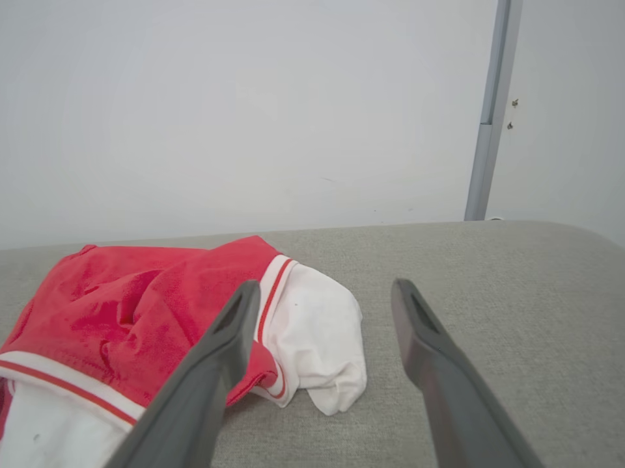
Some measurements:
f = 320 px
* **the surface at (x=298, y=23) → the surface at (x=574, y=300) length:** 18.9 inches.
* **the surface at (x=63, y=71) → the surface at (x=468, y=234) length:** 24.9 inches.
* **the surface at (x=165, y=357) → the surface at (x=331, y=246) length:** 8.9 inches.
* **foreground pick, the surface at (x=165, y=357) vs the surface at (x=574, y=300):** The surface at (x=165, y=357).
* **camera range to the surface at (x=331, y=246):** 14.8 inches.
